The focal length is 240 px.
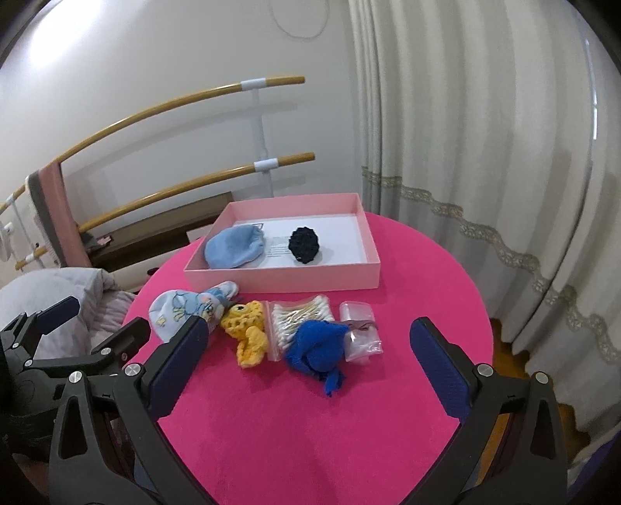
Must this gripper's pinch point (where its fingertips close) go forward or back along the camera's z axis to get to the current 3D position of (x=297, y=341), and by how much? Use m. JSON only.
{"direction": "forward", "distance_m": 0.077}

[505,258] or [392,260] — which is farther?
[505,258]

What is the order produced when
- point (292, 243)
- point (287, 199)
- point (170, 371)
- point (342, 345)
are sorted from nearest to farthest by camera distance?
point (170, 371)
point (342, 345)
point (292, 243)
point (287, 199)

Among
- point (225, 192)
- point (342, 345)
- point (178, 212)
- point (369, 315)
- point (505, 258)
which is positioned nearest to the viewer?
point (342, 345)

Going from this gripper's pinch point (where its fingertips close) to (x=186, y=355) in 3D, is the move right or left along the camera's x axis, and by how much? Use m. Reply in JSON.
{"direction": "left", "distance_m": 0.050}

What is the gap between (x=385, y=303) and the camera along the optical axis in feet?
0.89

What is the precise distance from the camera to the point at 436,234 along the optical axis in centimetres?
106.1

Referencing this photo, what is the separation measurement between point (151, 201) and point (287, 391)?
3.730 feet

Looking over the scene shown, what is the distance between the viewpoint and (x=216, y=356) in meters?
0.23

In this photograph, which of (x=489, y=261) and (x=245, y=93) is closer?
(x=489, y=261)

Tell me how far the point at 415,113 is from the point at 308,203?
0.86 metres

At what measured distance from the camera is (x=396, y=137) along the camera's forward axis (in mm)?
1107

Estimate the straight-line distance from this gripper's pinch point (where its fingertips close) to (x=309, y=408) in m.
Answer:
0.11

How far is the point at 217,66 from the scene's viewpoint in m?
0.95

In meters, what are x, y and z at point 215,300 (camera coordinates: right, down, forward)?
(-0.103, 0.055, 0.248)

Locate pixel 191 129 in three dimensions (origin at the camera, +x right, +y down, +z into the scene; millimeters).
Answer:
(-655, -684, 1108)

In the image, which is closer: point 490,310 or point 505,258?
point 505,258

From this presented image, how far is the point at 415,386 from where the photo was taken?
18.2cm

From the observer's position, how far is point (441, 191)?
0.93 metres

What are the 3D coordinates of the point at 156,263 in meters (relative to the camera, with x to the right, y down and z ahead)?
(-0.825, 0.071, 1.122)

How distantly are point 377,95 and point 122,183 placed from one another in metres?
1.54

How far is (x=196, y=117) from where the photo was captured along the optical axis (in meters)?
1.08

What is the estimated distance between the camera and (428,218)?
1105 mm

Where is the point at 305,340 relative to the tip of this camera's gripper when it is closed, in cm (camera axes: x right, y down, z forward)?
(-0.3, 3.9, 6.3)

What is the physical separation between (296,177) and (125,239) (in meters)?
1.12

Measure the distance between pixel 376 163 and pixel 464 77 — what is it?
2.368ft

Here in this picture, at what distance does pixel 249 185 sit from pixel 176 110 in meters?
0.65
